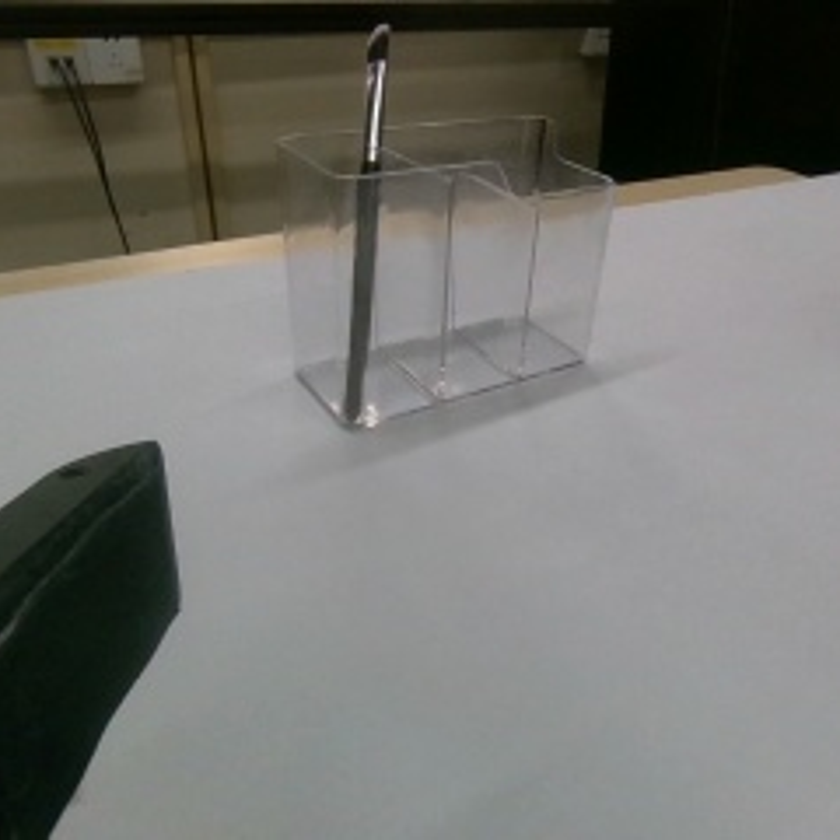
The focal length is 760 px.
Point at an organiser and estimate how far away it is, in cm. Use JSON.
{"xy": [498, 246], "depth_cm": 29.2}
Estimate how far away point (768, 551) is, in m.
0.25
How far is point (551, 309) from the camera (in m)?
0.33
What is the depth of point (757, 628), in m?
0.23
